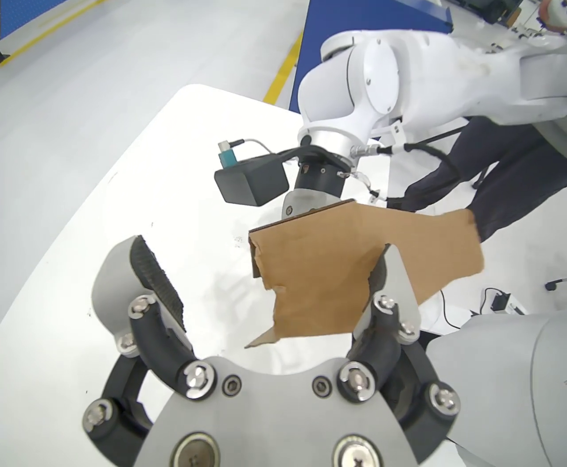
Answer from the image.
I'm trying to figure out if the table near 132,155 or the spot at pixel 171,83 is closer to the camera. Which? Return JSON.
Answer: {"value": "table near 132,155"}
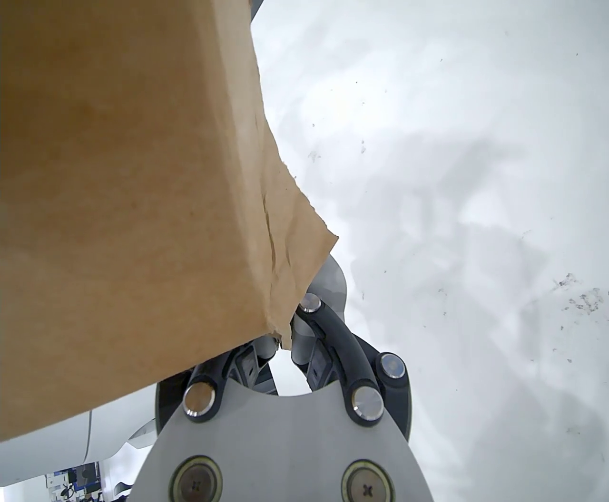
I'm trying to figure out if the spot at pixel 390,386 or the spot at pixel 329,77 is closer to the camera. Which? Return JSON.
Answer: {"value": "spot at pixel 390,386"}
